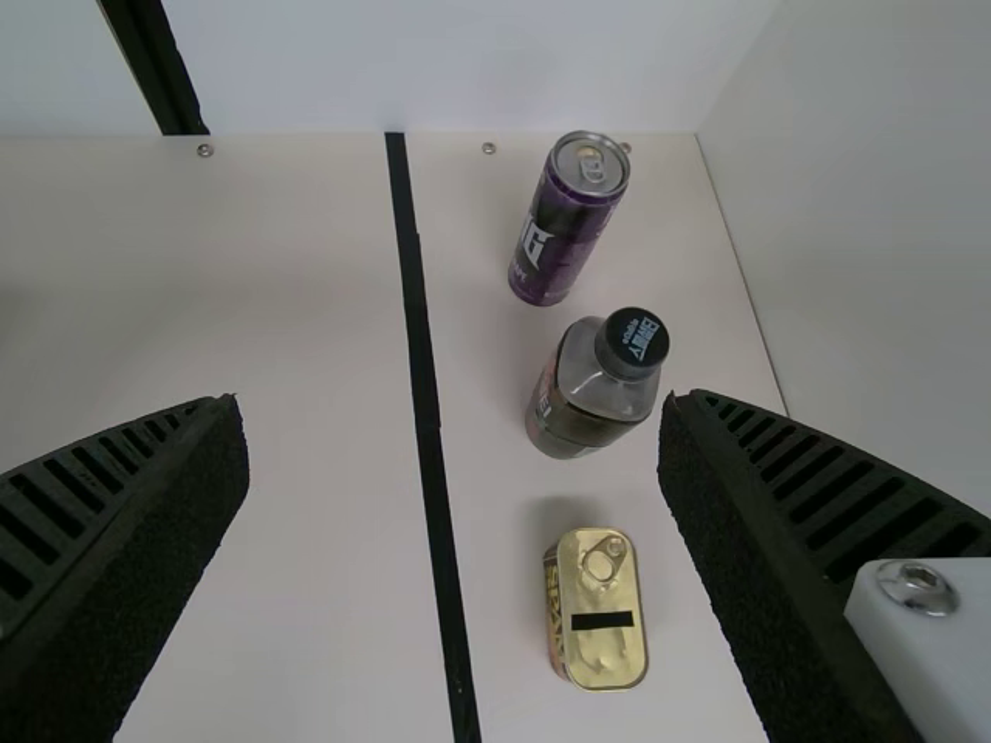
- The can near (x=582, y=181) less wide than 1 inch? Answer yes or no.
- no
